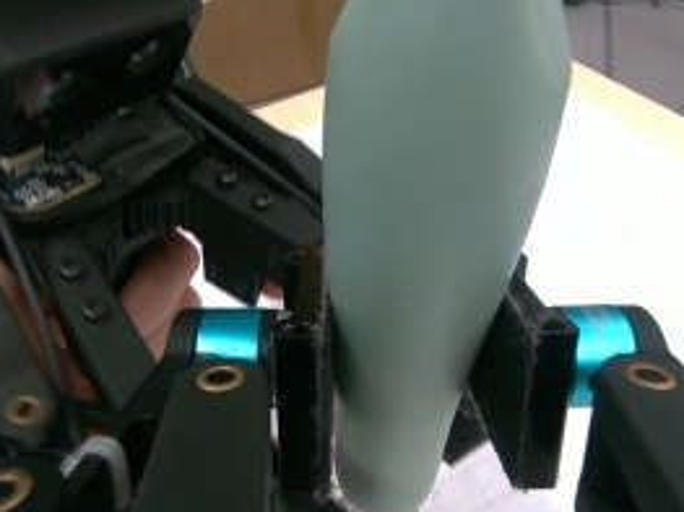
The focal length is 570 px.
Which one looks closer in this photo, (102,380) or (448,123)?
(448,123)

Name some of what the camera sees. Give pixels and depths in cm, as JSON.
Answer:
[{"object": "handle", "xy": [440, 214], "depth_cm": 6.7}]

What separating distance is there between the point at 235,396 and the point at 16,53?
0.07m

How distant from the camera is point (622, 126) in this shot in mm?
484

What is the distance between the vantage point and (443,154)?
0.06 m

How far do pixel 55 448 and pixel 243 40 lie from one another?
1.85 metres

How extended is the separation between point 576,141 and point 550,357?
0.45m

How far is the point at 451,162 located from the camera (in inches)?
2.46

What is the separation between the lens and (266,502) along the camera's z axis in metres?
0.05

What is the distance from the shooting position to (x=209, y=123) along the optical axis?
0.15m

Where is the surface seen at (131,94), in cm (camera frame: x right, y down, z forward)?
(-4.7, -3.6, 12.7)

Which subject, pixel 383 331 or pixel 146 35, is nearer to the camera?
pixel 383 331

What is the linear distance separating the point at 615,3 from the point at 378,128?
8.312ft

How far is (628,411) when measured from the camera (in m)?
0.06

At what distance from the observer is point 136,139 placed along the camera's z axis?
129 millimetres

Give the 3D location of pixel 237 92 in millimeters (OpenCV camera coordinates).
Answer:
(-346, -545, 1885)

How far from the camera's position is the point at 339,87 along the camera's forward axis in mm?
64
